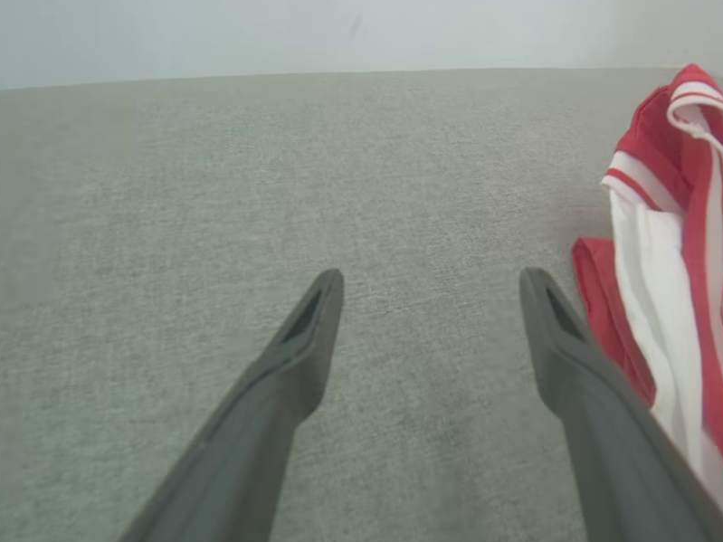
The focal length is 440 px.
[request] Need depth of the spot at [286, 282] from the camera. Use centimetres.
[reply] The depth is 19 centimetres.
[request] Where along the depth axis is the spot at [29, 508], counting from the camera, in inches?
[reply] That's 5 inches.
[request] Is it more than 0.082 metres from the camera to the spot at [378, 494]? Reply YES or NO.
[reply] YES
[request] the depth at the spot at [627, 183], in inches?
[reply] Roughly 7 inches.
